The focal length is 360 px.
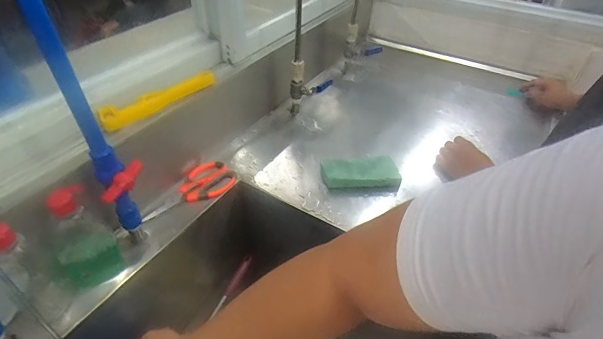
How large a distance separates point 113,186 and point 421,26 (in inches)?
39.37

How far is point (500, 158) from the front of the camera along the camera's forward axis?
75.2cm

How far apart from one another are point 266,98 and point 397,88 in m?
0.410

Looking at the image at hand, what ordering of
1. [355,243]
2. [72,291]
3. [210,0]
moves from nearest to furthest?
[355,243] < [72,291] < [210,0]

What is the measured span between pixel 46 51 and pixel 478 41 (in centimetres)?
106.5

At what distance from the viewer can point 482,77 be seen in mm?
1039

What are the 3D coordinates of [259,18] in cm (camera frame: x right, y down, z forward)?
(-14.7, -52.7, 127.5)

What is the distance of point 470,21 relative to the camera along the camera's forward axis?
1.049 m

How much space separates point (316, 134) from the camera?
0.825 meters

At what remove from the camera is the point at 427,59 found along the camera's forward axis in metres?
1.107

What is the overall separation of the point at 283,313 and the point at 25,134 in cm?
45.0

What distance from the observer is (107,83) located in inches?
25.10

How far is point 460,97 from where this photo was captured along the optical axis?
3.196ft

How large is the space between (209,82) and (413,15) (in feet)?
2.468

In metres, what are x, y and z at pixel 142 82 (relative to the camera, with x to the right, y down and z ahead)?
(-0.299, -0.163, 0.686)

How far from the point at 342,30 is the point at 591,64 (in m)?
0.696

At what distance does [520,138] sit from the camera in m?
0.739

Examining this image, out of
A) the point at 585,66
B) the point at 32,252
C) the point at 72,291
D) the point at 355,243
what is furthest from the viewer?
the point at 585,66

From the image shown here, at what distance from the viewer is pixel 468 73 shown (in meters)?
1.055

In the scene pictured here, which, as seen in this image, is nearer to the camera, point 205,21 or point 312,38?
point 205,21

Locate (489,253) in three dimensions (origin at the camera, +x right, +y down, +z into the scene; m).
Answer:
(0.104, 0.046, 0.202)

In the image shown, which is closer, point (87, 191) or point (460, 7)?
point (87, 191)

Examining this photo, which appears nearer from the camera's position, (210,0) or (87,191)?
(87,191)
